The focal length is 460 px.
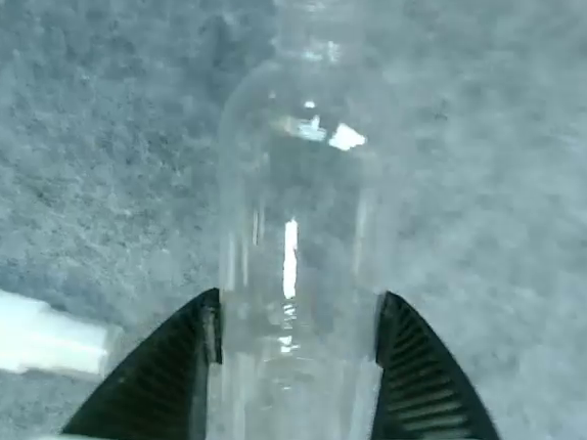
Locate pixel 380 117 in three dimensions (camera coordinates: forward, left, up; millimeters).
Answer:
(124, -23, 28)

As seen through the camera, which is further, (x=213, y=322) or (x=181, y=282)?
(x=181, y=282)

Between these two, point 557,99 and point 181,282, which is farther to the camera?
point 181,282

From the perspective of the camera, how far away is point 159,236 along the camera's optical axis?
141 millimetres

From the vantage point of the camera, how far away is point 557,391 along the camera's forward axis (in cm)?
16.2

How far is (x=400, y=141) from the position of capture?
0.13 meters

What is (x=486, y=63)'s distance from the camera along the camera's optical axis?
0.402ft

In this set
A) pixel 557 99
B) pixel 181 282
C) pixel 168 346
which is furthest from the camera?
pixel 181 282

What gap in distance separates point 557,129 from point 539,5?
1.31 inches

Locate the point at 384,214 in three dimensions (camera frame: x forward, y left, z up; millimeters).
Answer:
(134, -26, 2)

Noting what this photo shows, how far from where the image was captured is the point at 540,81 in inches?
4.88

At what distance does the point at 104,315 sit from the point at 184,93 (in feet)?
0.26

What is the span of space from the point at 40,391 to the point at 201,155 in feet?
0.35

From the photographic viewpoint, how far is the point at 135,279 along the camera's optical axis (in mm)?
147

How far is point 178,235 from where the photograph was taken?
0.14 meters

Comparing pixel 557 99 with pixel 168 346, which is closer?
pixel 168 346

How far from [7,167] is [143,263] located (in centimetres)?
4.7

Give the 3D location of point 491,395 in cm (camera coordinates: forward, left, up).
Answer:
(16.3, -7.0, -6.2)

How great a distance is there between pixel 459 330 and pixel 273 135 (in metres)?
0.09

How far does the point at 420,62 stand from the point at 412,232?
0.160ft

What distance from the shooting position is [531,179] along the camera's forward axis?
13.4cm

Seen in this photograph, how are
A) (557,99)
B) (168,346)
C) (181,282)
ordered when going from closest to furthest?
(168,346), (557,99), (181,282)

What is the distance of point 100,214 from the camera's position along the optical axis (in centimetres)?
13.9
